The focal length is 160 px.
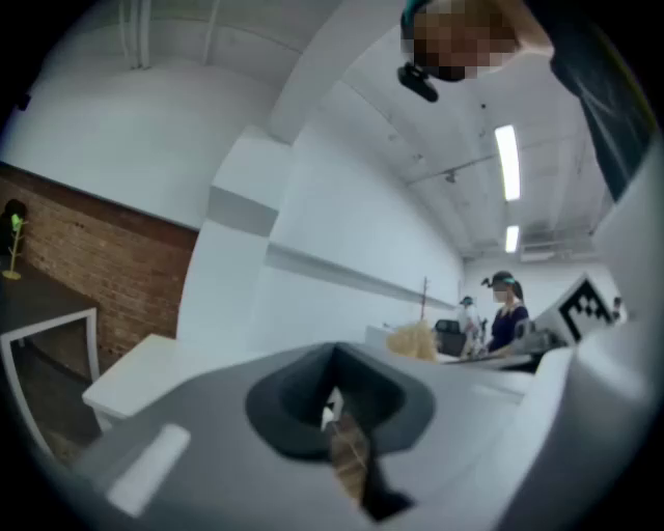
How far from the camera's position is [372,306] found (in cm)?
157.7

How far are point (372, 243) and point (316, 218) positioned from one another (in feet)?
1.992

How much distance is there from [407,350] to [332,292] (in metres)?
1.184

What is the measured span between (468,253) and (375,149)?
3.968m

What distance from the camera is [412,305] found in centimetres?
207.3

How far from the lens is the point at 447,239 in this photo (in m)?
3.001

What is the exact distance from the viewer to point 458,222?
2.578 metres

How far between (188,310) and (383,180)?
2.080m

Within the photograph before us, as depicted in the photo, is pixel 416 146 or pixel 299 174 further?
pixel 416 146

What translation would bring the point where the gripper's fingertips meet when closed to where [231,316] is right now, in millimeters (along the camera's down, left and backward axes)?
(226, 547, -626)

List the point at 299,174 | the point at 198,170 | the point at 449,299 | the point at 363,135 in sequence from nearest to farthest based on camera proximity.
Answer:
the point at 198,170 < the point at 299,174 < the point at 363,135 < the point at 449,299

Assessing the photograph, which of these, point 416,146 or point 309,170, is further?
point 416,146

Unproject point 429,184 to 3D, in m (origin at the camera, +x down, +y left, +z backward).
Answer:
(-1.196, -1.427, -1.943)

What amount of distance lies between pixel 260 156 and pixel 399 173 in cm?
186.8

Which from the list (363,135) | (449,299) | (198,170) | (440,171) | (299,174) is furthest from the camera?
(449,299)

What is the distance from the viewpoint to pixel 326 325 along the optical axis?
1239 mm

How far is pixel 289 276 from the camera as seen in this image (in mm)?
1096

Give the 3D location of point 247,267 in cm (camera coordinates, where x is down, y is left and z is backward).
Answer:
(1.1, 46.9, -80.6)

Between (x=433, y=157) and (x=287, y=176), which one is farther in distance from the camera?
(x=433, y=157)

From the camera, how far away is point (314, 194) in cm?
110.2

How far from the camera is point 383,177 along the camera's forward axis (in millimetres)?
1669

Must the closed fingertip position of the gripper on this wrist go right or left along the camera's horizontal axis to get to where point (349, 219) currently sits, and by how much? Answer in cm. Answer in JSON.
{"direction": "right", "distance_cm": 13.4}

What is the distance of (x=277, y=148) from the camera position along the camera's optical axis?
79.1 centimetres

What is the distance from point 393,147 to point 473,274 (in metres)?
4.382

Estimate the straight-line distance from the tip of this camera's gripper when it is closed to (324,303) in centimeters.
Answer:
116.4

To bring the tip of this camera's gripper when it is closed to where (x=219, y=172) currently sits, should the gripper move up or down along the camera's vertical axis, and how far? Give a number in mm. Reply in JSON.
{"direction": "up", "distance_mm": 508}

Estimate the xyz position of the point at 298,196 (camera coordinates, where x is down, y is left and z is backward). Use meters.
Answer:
(-0.477, 0.235, -1.023)
